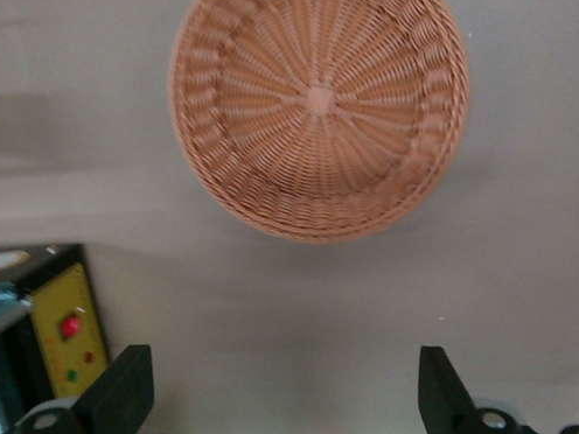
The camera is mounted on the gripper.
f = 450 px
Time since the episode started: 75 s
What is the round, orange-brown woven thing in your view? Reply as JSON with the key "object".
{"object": "wicker basket"}
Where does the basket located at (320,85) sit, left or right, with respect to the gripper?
right
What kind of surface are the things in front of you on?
A plain, smooth grey surface
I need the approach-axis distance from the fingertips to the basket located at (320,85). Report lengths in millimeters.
343
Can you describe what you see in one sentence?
I see a round woven basket on a plain grey surface, with a black and yellow box bearing a red button at the left and my two dark gripper fingers at the bottom.
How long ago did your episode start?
75 seconds ago
